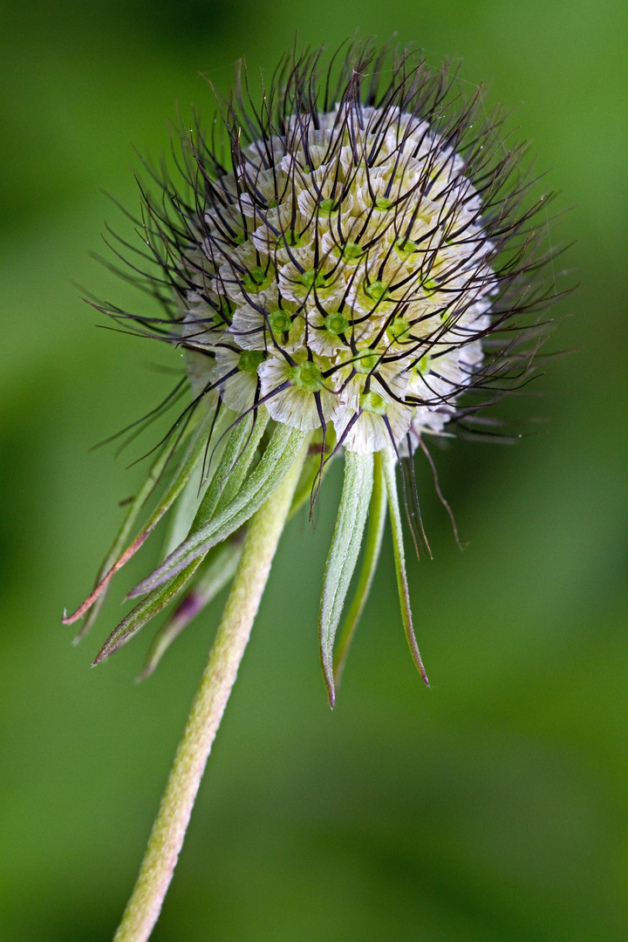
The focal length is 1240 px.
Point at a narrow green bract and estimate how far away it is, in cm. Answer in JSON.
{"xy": [343, 555], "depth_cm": 6.1}
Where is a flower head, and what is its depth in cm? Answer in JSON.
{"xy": [331, 312], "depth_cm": 6.3}
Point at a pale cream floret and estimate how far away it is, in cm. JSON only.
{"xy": [294, 396], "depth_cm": 6.3}
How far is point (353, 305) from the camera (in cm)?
6.3
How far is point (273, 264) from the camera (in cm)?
6.3
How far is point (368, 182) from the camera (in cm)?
6.4
